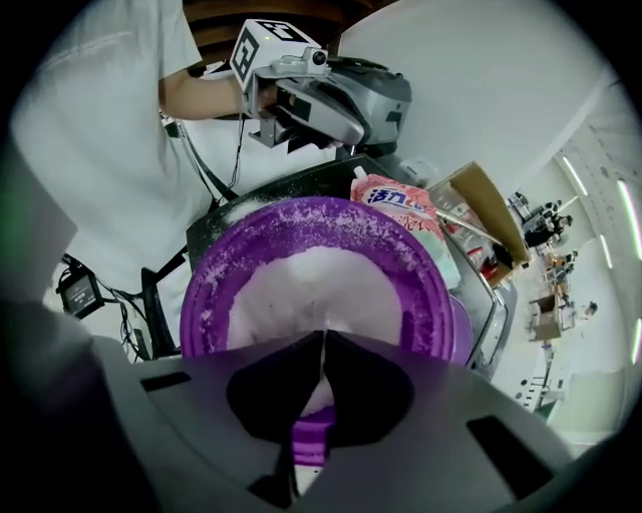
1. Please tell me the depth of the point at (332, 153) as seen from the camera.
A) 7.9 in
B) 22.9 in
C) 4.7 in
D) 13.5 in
B)
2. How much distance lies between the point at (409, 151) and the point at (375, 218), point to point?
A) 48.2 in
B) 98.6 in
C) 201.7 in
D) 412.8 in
A)
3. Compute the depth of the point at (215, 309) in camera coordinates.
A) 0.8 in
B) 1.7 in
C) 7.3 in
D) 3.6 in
D)
